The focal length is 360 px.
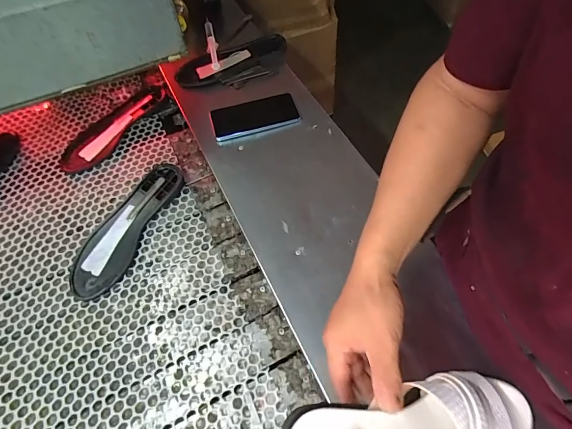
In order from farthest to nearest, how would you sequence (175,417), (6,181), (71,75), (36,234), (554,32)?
(6,181)
(36,234)
(71,75)
(175,417)
(554,32)

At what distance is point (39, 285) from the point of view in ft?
1.841

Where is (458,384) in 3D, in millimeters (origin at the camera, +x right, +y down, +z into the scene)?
(148, 144, 315)

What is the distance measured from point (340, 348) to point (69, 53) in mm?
524

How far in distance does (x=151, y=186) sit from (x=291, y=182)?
0.239 m

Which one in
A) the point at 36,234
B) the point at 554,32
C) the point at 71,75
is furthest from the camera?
the point at 36,234

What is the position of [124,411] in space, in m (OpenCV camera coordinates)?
(-0.197, 0.240, 0.469)

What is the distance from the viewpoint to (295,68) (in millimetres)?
1416

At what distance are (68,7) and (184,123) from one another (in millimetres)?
287

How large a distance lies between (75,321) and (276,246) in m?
0.300

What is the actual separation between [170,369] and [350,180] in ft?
1.252

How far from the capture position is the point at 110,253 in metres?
0.572

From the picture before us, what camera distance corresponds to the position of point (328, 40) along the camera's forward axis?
138.8cm

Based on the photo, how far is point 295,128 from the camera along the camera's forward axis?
66.3 centimetres

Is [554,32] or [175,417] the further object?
[175,417]

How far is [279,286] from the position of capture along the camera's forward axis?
506 millimetres

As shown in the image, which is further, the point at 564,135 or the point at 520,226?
the point at 520,226

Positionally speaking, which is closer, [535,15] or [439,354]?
[535,15]

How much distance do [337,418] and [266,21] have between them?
1.191m

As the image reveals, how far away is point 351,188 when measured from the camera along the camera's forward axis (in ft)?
1.945

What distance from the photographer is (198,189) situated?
637mm

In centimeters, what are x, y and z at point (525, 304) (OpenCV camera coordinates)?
(17.8, 6.6, 26.8)

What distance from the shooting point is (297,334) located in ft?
1.552
